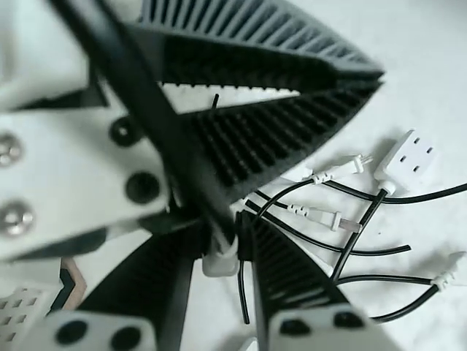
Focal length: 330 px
Q: Before the grasp: does the plug located at x=401, y=171 fit within a 6 centimetres grip aperture? Reply YES or NO.
A: YES
